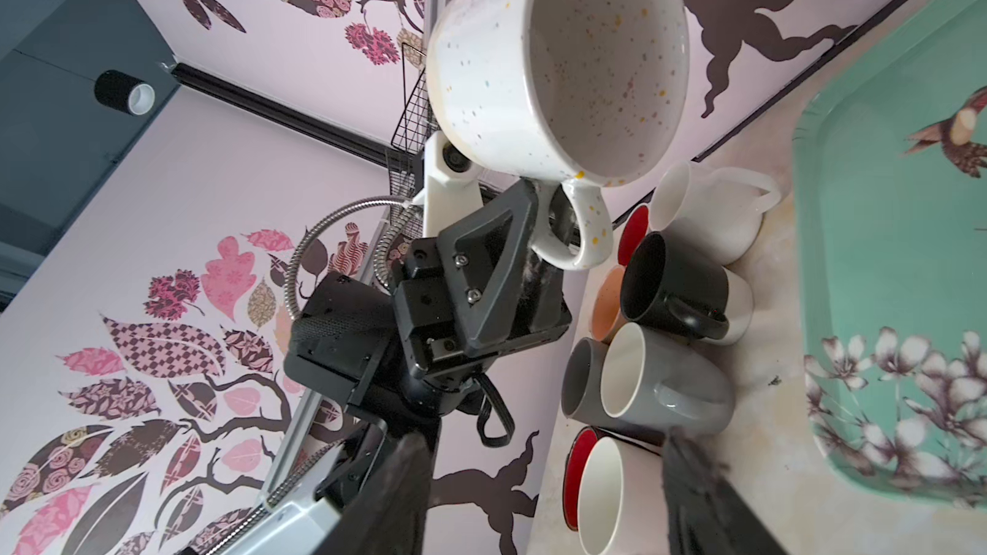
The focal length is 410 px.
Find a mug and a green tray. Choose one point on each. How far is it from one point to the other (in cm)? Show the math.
Mug: at (529, 108), depth ≈ 13.5 cm
Green tray: at (978, 330), depth ≈ 22.0 cm
Gap in the image plane ≈ 25.5 cm
Depth gap = 22.0 − 13.5 = 8.5 cm
Total distance = √(gap in the image plane² + depth gap²) = √(25.5² + 8.5²) = 26.9 cm
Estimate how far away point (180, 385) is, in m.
0.701
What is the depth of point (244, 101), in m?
0.856
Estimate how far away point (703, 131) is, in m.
0.605
